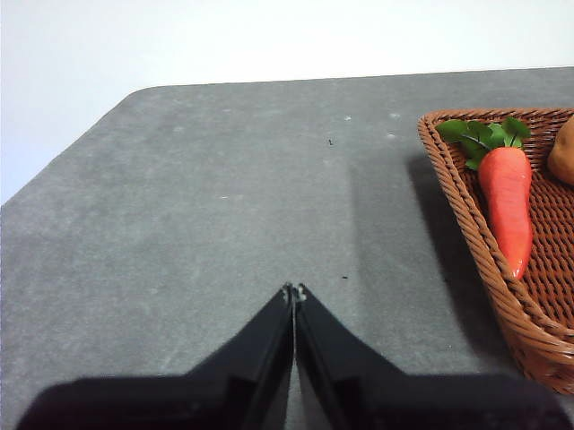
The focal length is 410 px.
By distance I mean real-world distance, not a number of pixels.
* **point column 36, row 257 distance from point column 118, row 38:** 50 centimetres
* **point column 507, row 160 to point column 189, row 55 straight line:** 57 centimetres
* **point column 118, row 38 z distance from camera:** 70 centimetres
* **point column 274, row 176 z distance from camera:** 44 centimetres
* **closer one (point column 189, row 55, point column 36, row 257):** point column 36, row 257
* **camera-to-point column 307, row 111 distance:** 60 centimetres
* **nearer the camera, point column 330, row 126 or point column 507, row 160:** point column 507, row 160
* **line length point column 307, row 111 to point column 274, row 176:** 20 centimetres
